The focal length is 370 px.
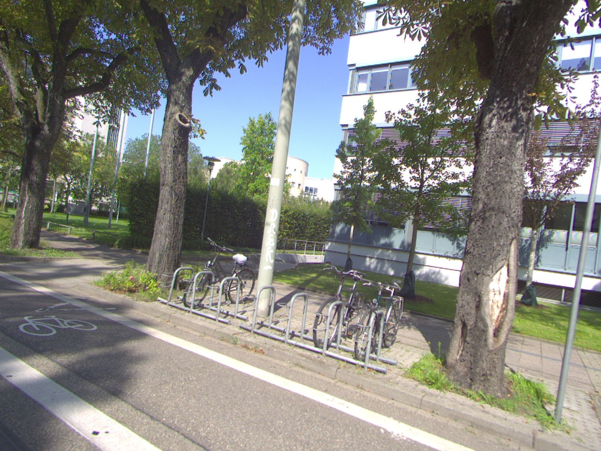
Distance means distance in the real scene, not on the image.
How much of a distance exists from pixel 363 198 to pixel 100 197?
49.2 m

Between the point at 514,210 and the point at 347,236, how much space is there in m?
14.8

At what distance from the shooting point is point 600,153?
378 centimetres

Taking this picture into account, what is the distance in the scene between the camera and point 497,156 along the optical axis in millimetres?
4186

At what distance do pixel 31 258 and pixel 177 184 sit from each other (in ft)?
18.2

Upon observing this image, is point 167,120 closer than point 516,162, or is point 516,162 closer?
point 516,162

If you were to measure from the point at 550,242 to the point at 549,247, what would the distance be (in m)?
0.21

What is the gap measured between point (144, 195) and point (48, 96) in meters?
6.08

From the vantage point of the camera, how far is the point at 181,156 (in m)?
7.57

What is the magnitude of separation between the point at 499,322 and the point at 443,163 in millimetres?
6875

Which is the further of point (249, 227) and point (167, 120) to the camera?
point (249, 227)

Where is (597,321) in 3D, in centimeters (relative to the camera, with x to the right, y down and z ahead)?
(841, 261, 1017)

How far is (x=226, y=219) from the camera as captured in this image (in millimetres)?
20125

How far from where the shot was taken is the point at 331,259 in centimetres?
1914

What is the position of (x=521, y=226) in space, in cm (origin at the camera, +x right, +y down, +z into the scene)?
(248, 1, 410)

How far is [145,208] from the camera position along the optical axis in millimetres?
16265

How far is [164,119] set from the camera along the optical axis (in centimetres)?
760

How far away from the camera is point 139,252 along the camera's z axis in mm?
14331

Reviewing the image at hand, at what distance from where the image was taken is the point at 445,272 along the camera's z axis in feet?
52.7

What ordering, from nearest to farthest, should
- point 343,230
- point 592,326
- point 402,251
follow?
point 592,326
point 402,251
point 343,230

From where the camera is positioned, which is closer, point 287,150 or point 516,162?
point 516,162

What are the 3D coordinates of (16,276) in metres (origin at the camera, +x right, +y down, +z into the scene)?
(-5.65, 0.98, 7.53)

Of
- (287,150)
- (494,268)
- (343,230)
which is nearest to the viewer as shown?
(494,268)
